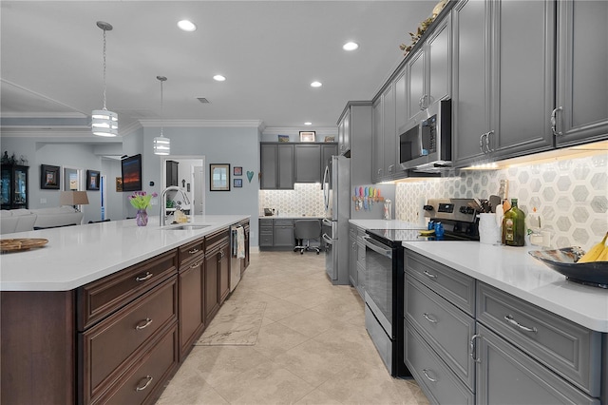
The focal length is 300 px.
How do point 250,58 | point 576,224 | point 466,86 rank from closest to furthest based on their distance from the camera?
point 576,224 → point 466,86 → point 250,58

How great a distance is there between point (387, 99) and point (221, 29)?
6.26ft

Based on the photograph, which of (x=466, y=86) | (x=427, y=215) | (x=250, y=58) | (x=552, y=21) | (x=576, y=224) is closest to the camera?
(x=552, y=21)

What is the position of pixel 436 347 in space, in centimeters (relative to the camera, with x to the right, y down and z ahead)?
(69, 75, 154)

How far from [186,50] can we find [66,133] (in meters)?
5.24

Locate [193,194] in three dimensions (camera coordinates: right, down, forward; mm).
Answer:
(-2908, -212, 7824)

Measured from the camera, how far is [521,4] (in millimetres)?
1391

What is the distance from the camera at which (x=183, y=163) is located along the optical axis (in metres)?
8.28

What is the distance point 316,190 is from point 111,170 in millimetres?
8126

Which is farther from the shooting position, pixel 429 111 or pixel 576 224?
pixel 429 111

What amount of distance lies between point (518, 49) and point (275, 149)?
5.82m

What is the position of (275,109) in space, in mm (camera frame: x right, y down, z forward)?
(-541, -1788, 5750)

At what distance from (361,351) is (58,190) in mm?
9028

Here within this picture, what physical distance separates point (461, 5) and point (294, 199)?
5628 millimetres

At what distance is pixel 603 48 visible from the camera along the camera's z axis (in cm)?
102

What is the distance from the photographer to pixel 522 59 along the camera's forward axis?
138cm

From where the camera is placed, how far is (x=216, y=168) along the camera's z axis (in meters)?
6.60

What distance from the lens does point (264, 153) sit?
22.8 ft

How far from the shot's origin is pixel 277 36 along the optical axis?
320 centimetres

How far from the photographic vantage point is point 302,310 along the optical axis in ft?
10.5

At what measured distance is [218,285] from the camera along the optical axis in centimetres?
299

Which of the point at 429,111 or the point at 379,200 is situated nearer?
the point at 429,111

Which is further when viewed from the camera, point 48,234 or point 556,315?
point 48,234
